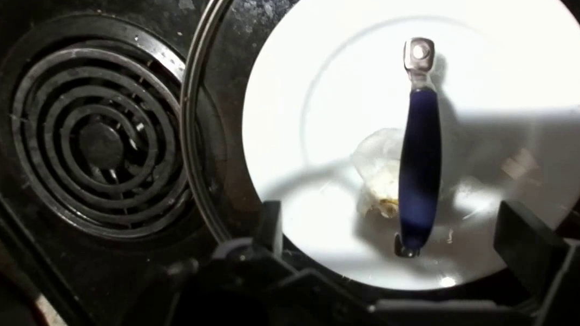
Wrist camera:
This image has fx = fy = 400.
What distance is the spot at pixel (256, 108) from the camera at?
about 26.6 cm
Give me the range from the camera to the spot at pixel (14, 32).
about 30.2 cm
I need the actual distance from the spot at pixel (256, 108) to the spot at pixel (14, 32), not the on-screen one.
about 19.0 cm
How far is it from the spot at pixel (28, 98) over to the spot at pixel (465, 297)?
about 36.0 cm
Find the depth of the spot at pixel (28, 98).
about 30.7 cm
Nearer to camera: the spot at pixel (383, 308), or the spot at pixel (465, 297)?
the spot at pixel (383, 308)
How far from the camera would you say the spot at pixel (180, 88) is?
about 28.4 cm
